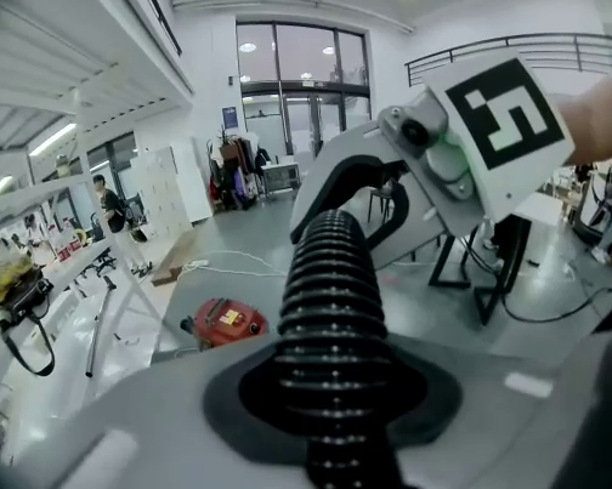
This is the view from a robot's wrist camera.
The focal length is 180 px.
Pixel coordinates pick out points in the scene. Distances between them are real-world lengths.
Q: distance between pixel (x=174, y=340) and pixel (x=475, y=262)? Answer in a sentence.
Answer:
It comes to 250 centimeters.
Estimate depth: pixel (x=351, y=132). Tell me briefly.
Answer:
Depth: 12 centimeters.
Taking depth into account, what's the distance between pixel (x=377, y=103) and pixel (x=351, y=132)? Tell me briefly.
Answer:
roughly 598 centimeters
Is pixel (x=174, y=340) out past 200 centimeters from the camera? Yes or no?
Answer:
no
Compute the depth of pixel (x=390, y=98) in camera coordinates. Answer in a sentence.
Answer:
That's 418 centimeters.
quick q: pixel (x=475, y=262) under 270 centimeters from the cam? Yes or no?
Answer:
yes
